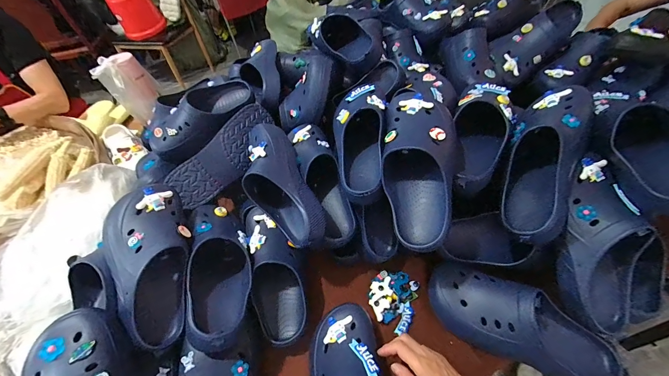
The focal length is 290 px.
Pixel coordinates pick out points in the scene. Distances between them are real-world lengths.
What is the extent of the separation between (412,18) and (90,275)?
96.1 centimetres

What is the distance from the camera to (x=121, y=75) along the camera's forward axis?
0.85 meters

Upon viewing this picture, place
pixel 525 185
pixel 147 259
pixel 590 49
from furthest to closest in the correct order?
pixel 590 49 → pixel 525 185 → pixel 147 259

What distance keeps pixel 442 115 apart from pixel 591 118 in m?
0.27

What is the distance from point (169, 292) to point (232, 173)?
0.864 ft

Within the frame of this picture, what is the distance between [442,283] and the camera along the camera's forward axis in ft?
1.78

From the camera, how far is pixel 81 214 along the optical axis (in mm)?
538

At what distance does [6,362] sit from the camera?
424 mm

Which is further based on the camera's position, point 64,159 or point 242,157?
point 64,159

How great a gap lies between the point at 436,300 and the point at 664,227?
0.68m

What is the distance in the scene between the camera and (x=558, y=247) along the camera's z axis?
507mm

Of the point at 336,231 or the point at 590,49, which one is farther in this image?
the point at 590,49

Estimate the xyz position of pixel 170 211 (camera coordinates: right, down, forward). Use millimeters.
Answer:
(-287, 40, 507)

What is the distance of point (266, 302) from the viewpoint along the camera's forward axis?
0.54 metres

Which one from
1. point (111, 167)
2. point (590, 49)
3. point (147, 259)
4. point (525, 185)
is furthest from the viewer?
point (590, 49)

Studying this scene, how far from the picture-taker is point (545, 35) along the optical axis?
2.495ft

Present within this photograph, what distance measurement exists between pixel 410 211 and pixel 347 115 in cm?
22.3

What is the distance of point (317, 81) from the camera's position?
0.64 m

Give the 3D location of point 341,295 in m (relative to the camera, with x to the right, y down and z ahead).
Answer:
(0.014, 0.222, 0.598)

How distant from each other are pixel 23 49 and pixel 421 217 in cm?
140.5

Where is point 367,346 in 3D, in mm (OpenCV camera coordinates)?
(51, 248, 452)

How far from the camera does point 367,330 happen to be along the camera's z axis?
1.593ft
